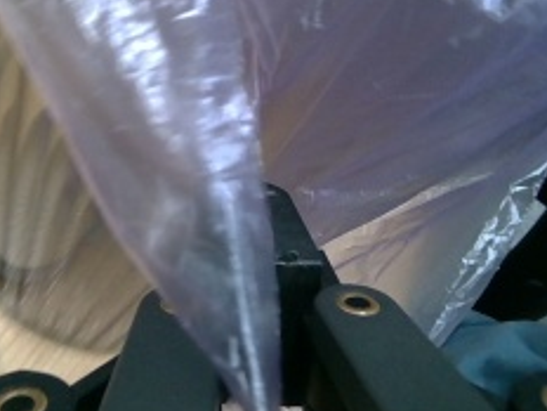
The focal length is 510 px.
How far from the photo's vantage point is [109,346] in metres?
0.261

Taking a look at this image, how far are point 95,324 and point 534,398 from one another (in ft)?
0.707

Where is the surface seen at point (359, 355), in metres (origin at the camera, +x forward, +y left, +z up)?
(0.066, -0.010, -0.018)

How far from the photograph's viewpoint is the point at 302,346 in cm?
8.1

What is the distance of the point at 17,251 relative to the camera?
0.206m

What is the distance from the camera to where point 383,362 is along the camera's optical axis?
65 millimetres

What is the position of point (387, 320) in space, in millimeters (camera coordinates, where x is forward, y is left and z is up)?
(73, -15, -16)

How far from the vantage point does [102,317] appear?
0.234 m

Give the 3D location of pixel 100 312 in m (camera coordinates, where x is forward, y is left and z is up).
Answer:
(0.231, 0.081, -0.050)

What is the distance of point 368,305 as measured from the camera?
0.077 meters

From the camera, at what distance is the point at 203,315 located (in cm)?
7.7

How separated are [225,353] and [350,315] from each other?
18 mm

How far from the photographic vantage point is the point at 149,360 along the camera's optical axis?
0.063 meters

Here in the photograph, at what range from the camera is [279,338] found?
8.0cm
